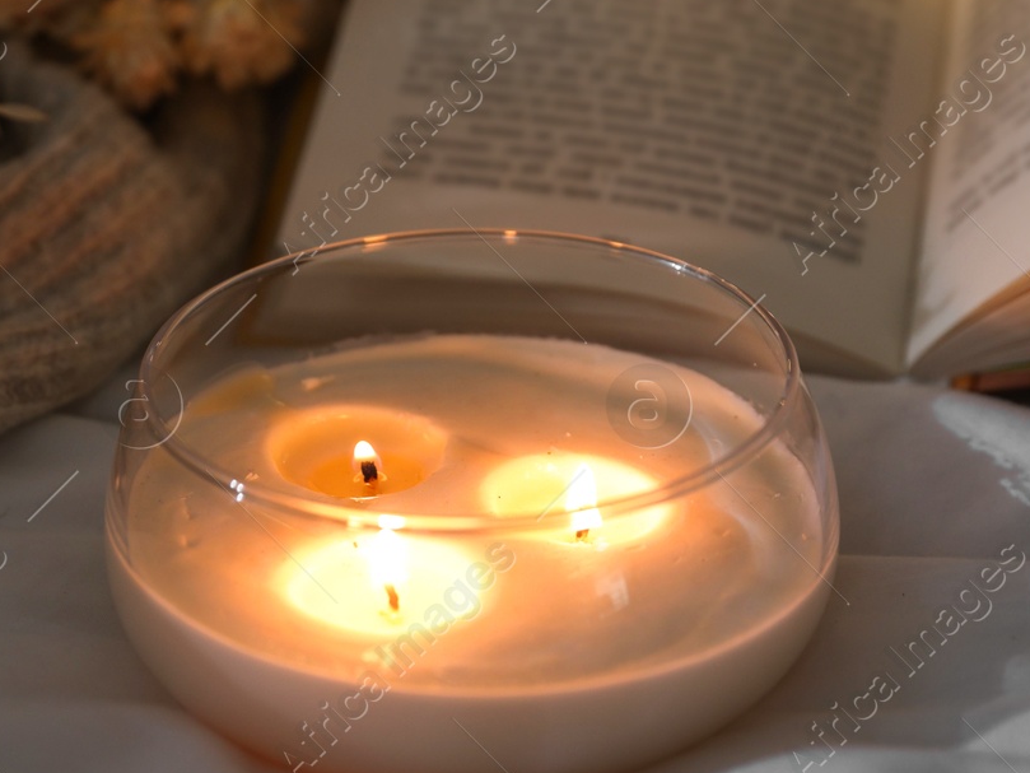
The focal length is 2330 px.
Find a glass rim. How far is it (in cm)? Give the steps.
Pixel: (465, 521)
Endpoints: (122, 423), (801, 380)
Apparent size = sqrt((801 - 122)^2 + (423 - 380)^2) = 680 px
True size: about 11.5 cm
Depth = focal length * true size / apparent size = 2330 * 11.5 / 680 = 39.4 cm
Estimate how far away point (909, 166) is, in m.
0.553
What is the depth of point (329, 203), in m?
0.547
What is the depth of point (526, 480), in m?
0.418
